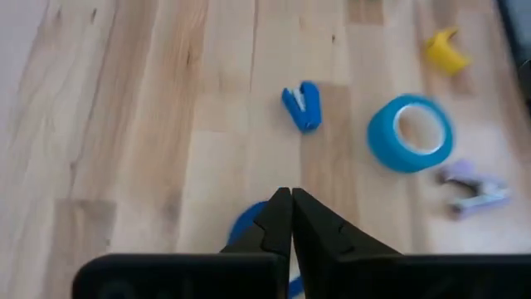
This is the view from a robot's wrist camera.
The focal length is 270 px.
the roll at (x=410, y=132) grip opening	65 millimeters
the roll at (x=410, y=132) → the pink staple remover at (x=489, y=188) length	84 millimeters
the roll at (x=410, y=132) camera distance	231 millimeters
